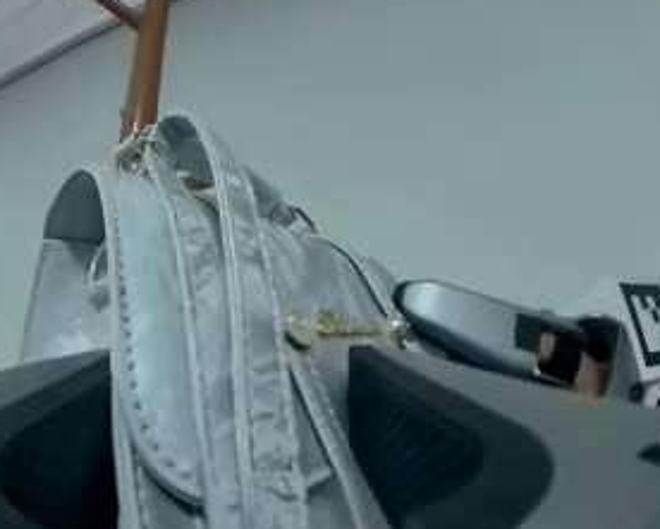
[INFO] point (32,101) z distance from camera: 104.3cm
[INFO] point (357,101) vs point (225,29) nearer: point (357,101)
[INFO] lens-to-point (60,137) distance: 95.4cm
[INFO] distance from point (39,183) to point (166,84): 55.4cm
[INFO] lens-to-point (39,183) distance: 92.3cm
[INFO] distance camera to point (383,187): 76.9cm
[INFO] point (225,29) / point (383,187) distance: 74.1cm
